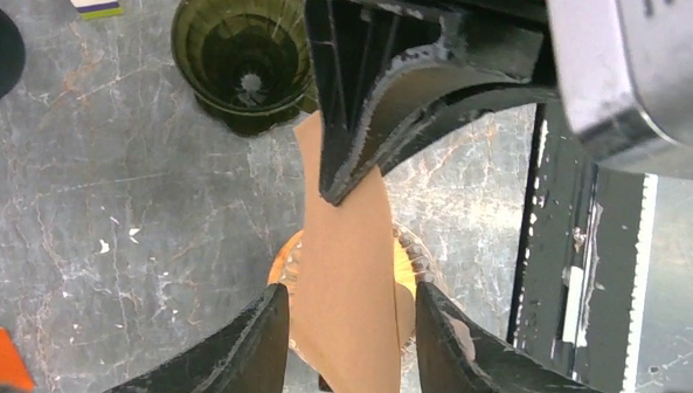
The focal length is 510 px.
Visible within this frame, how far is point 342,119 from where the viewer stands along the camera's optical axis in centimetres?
18.2

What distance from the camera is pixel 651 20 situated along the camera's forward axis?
0.05 meters

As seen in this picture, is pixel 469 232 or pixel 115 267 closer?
pixel 115 267

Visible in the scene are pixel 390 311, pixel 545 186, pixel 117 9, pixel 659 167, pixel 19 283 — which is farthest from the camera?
pixel 545 186

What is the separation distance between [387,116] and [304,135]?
84mm

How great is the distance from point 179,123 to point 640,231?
43.6cm

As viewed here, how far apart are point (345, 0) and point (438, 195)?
320 millimetres

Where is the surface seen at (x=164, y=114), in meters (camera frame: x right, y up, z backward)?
(-0.150, 0.067, -0.425)

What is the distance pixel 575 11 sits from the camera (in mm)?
59

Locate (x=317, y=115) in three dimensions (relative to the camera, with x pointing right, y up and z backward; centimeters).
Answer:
(-1.2, 3.4, -21.6)

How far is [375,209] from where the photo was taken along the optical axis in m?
0.18

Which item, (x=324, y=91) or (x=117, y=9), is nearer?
(x=324, y=91)

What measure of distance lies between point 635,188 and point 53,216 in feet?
1.70

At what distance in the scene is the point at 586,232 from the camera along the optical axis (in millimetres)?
471

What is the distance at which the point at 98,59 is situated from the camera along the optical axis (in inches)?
16.67

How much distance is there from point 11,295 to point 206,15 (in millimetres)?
259

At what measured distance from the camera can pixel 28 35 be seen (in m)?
0.42

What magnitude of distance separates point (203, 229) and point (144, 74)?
13.8 centimetres

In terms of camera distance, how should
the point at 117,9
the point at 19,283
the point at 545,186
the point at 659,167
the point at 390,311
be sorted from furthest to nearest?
the point at 545,186, the point at 117,9, the point at 19,283, the point at 390,311, the point at 659,167

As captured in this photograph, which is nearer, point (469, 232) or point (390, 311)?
point (390, 311)

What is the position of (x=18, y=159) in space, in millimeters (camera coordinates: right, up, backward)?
(-257, 28, -402)

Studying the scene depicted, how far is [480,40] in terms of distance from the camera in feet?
0.32

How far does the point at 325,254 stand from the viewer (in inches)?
8.39
